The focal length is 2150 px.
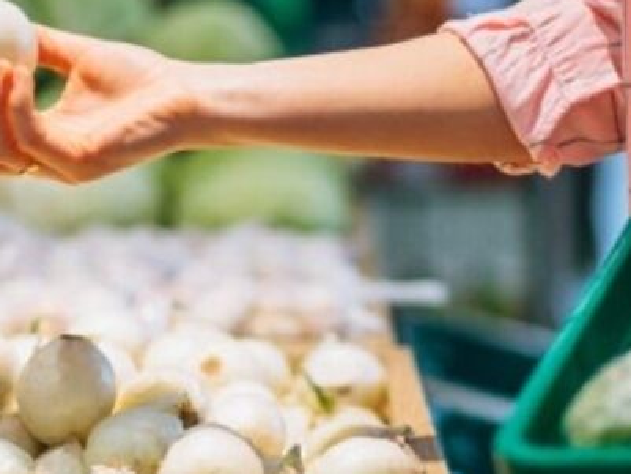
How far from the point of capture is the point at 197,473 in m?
1.96

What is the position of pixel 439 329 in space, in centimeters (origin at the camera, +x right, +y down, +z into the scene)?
(24, 18, 416)

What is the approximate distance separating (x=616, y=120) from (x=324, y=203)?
207 cm

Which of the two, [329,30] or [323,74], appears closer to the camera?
[323,74]

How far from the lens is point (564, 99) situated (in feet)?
6.83

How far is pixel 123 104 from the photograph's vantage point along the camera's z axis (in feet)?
6.80

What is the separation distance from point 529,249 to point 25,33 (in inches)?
145

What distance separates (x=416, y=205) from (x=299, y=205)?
2081 millimetres

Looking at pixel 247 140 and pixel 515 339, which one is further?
pixel 515 339

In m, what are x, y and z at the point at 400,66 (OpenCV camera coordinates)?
(0.08, -0.17, 2.11)

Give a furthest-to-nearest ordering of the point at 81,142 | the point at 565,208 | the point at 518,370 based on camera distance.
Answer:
the point at 565,208, the point at 518,370, the point at 81,142

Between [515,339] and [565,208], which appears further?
[565,208]

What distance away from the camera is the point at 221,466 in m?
1.97

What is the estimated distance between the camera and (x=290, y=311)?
9.74 feet

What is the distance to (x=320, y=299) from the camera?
302 cm

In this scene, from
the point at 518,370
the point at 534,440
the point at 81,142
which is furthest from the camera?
the point at 518,370

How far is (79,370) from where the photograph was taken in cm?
209

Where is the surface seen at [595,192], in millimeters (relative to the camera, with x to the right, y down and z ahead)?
(886, -139, 6801)

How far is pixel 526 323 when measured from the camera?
5.65 meters

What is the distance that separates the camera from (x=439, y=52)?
2.12 metres

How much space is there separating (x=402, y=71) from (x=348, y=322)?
895 millimetres

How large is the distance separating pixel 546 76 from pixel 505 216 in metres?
4.11

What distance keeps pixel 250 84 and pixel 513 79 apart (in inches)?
10.1
